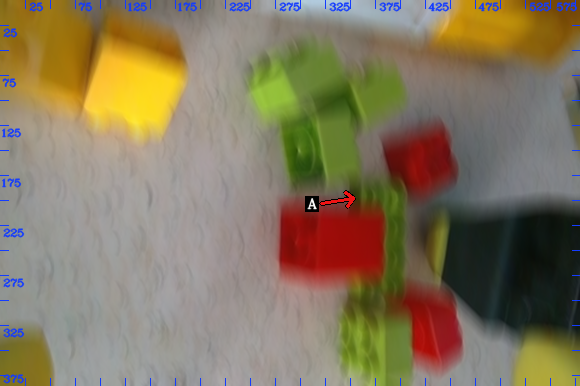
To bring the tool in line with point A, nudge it right.
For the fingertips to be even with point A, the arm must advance 15.0 centimeters.
